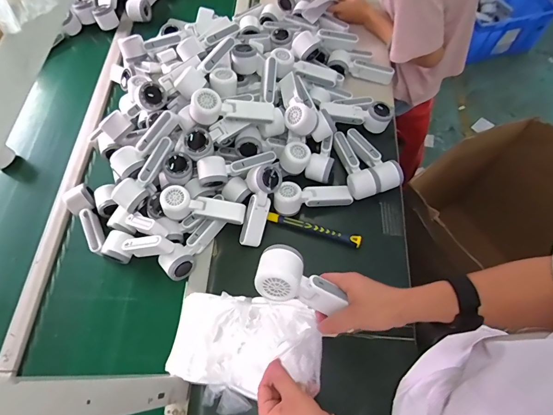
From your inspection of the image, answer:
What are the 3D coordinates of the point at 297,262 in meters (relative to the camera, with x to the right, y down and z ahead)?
(0.028, 0.072, 0.464)

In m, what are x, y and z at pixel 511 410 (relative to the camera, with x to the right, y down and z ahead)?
(0.222, 0.191, 0.336)

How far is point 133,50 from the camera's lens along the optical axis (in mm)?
875

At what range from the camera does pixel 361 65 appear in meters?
0.910

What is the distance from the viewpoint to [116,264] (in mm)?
761

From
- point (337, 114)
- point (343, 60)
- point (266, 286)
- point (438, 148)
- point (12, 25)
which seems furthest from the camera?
point (438, 148)

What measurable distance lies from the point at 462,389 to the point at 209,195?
0.551 metres

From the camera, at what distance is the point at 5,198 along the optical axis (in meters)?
0.892

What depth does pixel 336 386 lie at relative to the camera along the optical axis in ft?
2.244

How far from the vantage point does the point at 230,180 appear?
74.2 cm

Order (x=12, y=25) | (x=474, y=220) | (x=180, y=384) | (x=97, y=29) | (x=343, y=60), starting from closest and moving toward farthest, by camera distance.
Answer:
(x=12, y=25) → (x=180, y=384) → (x=343, y=60) → (x=97, y=29) → (x=474, y=220)

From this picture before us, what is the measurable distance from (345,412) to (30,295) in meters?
0.679

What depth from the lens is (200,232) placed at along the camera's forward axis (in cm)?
72.4

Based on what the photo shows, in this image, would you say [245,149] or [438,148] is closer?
[245,149]

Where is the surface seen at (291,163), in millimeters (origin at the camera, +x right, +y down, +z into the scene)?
(31, -92, 744)

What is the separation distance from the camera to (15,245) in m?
0.903

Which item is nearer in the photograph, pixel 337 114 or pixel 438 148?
pixel 337 114

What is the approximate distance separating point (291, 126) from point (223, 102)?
0.145 m

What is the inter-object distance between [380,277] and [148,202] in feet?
1.640

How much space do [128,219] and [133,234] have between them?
4.4 cm

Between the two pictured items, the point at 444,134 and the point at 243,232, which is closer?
the point at 243,232

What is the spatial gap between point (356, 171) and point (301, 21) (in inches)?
19.36

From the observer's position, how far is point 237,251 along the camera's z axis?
74.6 centimetres
